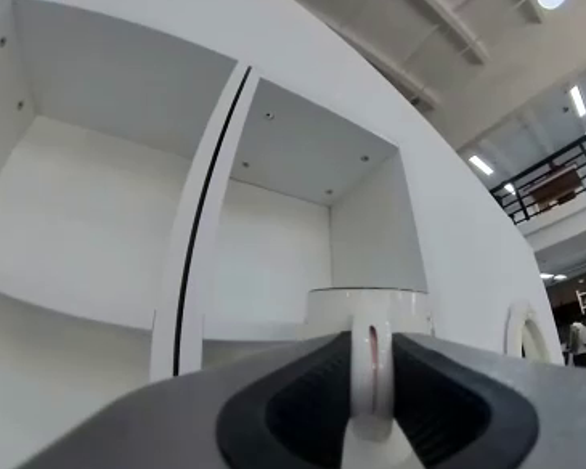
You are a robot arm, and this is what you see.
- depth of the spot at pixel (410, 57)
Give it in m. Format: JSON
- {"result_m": 4.13}
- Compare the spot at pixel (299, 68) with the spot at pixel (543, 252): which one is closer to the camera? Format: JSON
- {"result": "spot at pixel (299, 68)"}
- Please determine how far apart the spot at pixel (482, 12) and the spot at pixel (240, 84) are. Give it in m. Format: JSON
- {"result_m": 6.12}
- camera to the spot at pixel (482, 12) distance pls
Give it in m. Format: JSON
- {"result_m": 2.69}
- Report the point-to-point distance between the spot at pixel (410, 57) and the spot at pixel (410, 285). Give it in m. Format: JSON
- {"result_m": 6.01}
